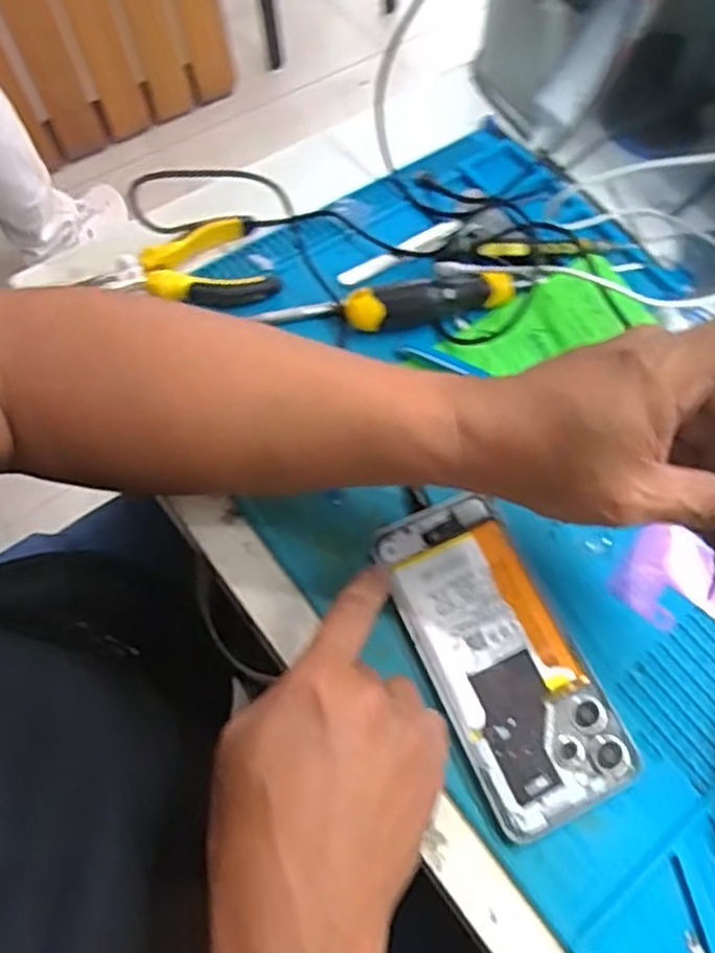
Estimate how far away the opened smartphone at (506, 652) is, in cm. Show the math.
Edge pixels: (421, 509), (577, 818)
Real span parallel to the image plane ≈ 17.8 cm
Span in pixels = √((577 - 421)² + (818 - 509)²) = 346 px
Focal length ≈ 740 px
Distance from the camera = focal length × real span / span in pixels = 740 × 17.8 / 346 = 38.1 cm
